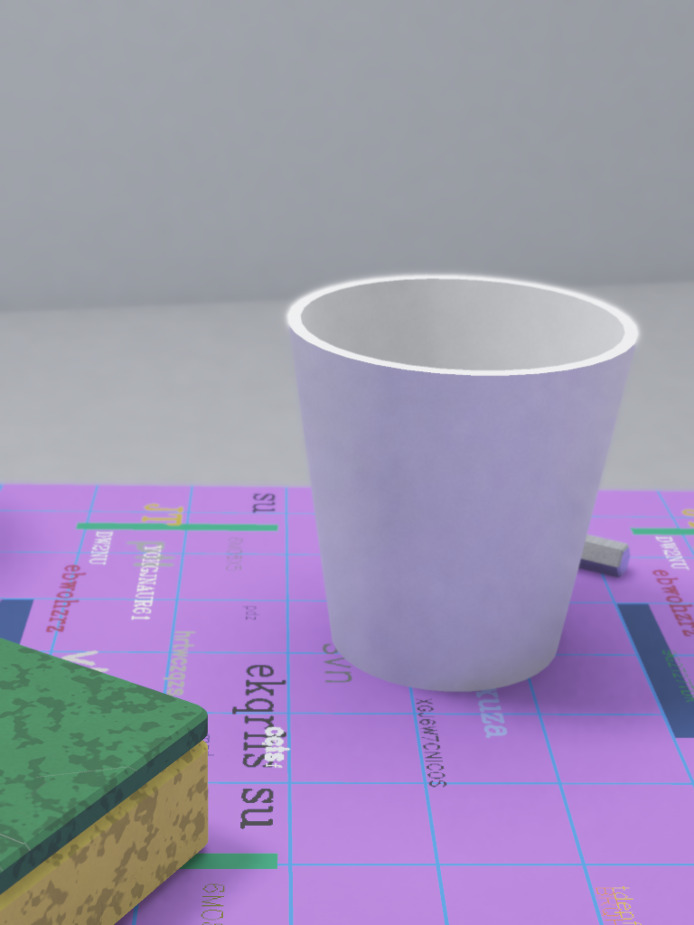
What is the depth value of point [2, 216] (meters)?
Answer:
2.92m
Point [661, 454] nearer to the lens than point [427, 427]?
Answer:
No
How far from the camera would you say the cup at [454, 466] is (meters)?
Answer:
0.34m
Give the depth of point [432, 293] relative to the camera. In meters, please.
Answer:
0.40m
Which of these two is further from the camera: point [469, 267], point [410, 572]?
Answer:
Point [469, 267]
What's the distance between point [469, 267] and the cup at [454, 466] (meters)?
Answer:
2.89m
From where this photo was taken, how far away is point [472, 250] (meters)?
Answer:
3.18m
